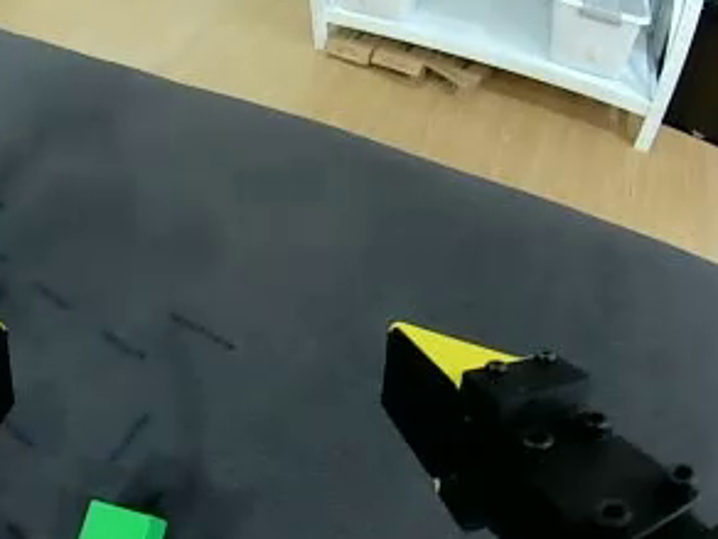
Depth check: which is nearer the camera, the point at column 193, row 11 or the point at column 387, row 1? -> the point at column 387, row 1
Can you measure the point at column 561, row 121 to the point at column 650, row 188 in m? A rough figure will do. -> 0.3 metres
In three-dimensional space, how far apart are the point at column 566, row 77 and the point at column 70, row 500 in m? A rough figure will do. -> 1.4 metres
